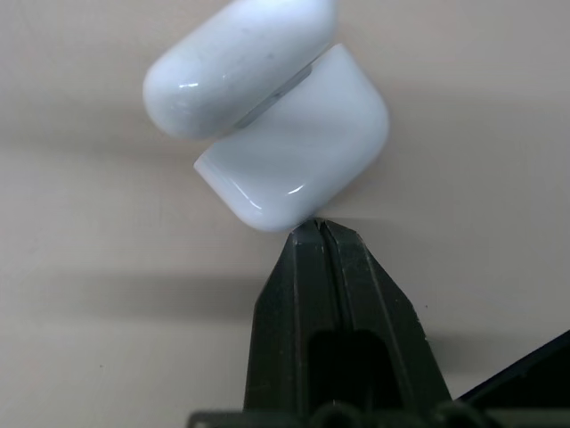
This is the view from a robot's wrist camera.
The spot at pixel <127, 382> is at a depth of 92 millimeters.
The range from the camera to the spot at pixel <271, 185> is 81 millimeters.
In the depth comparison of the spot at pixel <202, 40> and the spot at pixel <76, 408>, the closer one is the spot at pixel <202, 40>.
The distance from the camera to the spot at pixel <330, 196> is 86 millimeters.
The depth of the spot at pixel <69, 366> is 90 millimeters.
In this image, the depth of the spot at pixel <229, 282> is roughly 95 millimeters.
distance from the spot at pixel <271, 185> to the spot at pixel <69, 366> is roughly 71 millimeters
